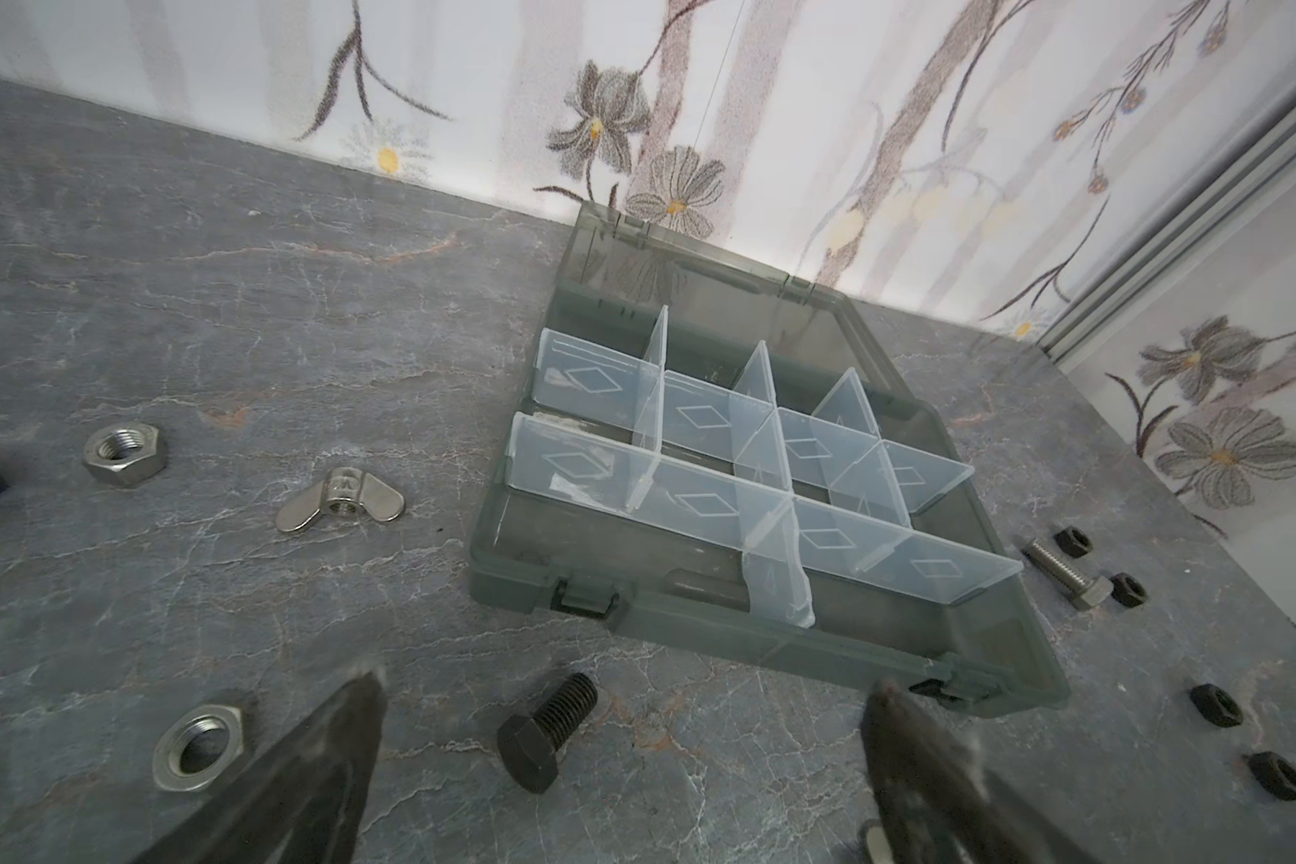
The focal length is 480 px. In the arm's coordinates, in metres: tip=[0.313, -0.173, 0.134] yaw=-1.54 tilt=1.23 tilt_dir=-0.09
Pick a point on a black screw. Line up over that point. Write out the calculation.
Black screw: pixel (546, 729)
Going straight down, the gripper lands at: (514, 805)
Gap right in the picture ≈ 0.007 m
Gap up in the picture ≈ 0.021 m
Picture right, in the arm's axes = (cos(yaw), sin(yaw)) = (cos(-1.54), sin(-1.54)) = (0.031, -1.000)
Picture up, in the arm's axes = (-sin(yaw), cos(yaw)) = (1.000, 0.031)
Move = gap right * picture right + gap up * picture up = 0.007 * (0.031, -1.000) + 0.021 * (1.000, 0.031) = (0.021, -0.006) m
Target = tip + move = (0.313, -0.173) + (0.021, -0.006) = (0.334, -0.179) m
Length of the move = sqrt(0.021^2 + (-0.006)^2) = 0.022 m
Lined up to begin with (within 0.02 m)? 0.022 >= 0.02, so no
